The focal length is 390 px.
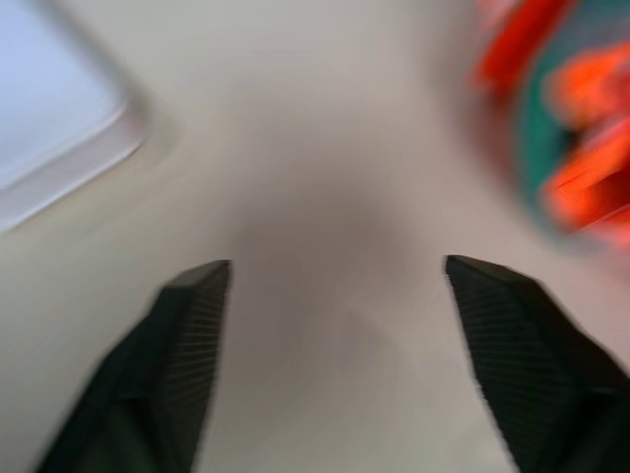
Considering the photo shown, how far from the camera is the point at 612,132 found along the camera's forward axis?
131 millimetres

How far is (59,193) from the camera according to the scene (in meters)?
0.164

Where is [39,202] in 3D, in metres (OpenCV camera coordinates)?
(-0.114, -0.014, 0.163)

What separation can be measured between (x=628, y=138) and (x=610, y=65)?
2.6 centimetres

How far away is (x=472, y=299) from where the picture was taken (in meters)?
0.089

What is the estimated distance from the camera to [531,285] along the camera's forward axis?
74 mm

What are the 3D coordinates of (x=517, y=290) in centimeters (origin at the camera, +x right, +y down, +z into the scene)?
(3.9, 1.0, 7.3)

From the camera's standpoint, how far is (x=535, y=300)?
70 millimetres

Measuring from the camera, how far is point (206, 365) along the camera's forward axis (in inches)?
3.08

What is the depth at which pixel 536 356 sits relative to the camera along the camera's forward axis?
0.064 meters

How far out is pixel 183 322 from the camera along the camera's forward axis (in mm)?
67

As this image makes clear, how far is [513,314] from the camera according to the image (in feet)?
0.233

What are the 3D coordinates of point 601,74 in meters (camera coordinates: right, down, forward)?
(0.102, -0.056, 0.134)
